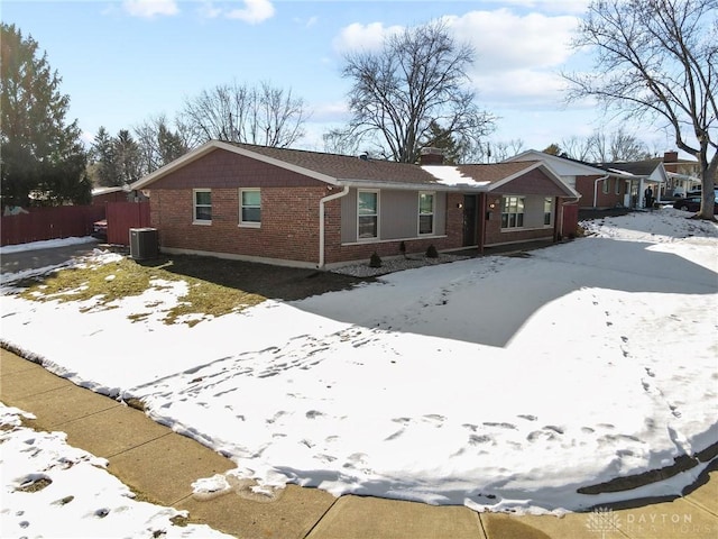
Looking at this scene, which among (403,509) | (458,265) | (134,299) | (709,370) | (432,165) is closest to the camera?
(403,509)

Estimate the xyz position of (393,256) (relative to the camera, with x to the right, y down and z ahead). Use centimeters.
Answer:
(107, -40, 1509)

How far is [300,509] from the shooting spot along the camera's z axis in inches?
148

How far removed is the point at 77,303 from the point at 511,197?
1625 cm

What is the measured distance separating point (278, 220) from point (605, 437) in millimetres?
10832

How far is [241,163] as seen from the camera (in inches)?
578

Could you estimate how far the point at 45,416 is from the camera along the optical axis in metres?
5.57

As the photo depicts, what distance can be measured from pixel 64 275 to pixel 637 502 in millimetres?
15886

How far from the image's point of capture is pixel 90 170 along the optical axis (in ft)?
166

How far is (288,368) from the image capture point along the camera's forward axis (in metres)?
6.65

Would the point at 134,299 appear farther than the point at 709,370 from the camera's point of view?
Yes

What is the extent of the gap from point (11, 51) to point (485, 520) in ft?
101

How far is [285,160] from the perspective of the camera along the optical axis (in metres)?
13.9

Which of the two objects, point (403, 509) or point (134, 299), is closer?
point (403, 509)

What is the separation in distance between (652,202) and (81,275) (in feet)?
134

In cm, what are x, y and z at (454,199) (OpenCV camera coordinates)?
(344, -251, 1728)

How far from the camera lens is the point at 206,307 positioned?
1028cm

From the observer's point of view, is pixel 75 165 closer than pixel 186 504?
No

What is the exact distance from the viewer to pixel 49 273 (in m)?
15.5

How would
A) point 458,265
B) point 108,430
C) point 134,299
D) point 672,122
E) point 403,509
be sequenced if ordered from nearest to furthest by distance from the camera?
point 403,509
point 108,430
point 134,299
point 458,265
point 672,122

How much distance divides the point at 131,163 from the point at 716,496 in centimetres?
5544

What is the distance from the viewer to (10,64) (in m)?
24.2

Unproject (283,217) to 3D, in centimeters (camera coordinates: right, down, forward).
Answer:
(-217, -150, 1384)
